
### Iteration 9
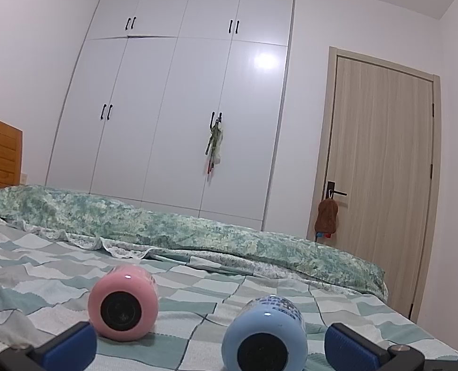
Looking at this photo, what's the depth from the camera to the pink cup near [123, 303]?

Approx. 35 cm

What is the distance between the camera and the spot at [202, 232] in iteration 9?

Approx. 122 cm


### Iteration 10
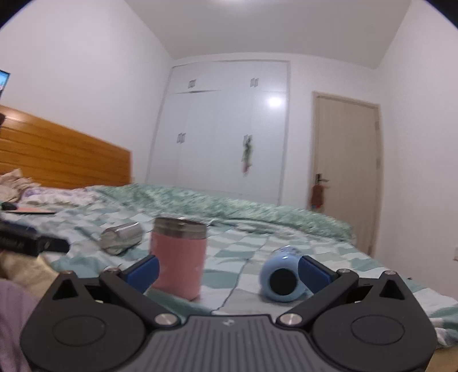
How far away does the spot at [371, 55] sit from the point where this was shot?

Approx. 182 cm

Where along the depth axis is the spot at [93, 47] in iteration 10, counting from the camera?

Approx. 130 cm

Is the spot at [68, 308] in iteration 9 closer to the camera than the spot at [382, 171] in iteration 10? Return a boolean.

True

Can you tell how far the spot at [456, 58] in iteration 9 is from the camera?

Approx. 221 cm

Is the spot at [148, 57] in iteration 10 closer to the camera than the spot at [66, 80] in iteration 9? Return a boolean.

True

